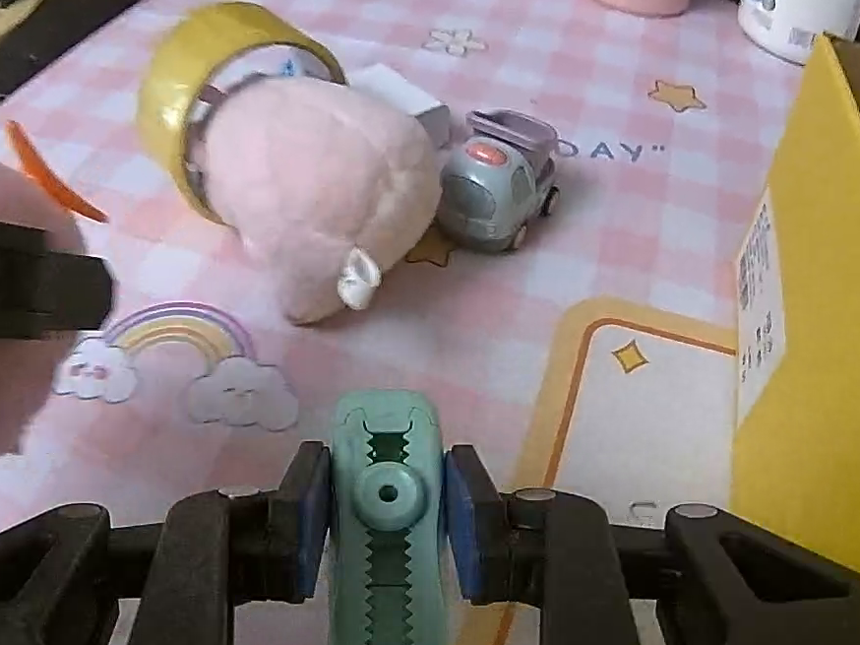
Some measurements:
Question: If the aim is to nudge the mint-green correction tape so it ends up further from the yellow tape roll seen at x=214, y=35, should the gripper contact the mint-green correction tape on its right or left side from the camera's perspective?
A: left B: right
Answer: A: left

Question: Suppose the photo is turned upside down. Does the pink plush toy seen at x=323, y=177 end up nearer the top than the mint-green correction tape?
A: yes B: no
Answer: B: no

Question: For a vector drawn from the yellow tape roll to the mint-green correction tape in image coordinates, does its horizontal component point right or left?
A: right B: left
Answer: A: right

